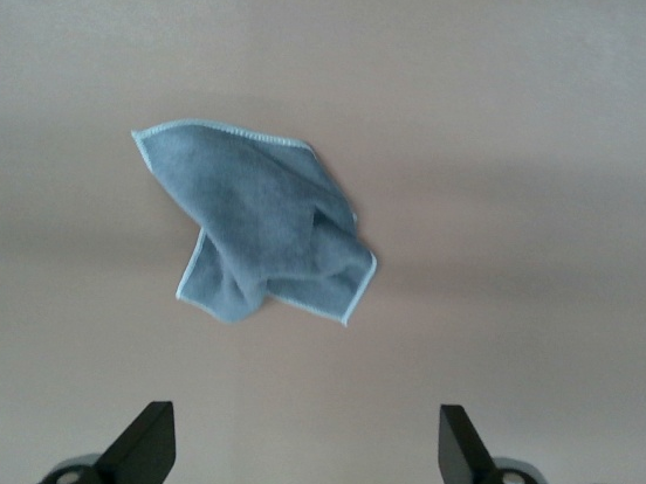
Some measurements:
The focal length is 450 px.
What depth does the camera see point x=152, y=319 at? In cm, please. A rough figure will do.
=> 46 centimetres
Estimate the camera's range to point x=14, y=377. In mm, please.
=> 487 millimetres
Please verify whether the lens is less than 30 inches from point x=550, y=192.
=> Yep
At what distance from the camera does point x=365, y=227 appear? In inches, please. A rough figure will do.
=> 17 inches
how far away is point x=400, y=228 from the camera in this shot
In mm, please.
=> 423 millimetres
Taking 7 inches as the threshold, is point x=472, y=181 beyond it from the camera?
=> Yep
